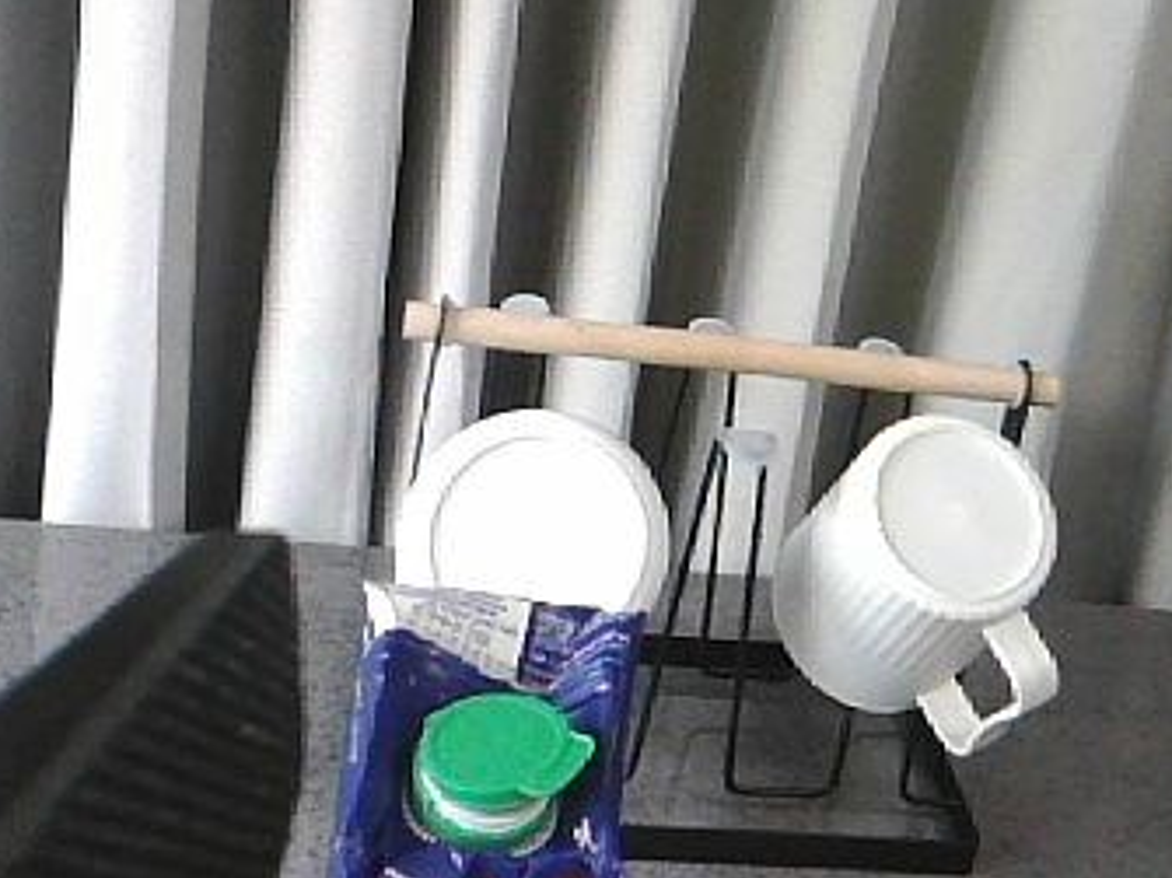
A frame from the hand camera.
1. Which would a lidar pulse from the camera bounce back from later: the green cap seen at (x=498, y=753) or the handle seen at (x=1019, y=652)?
the handle
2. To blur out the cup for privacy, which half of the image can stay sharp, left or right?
left
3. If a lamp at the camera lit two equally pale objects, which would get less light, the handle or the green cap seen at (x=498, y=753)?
the handle
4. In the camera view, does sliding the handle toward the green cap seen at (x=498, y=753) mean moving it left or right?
left
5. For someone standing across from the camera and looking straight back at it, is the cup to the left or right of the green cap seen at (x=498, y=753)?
left
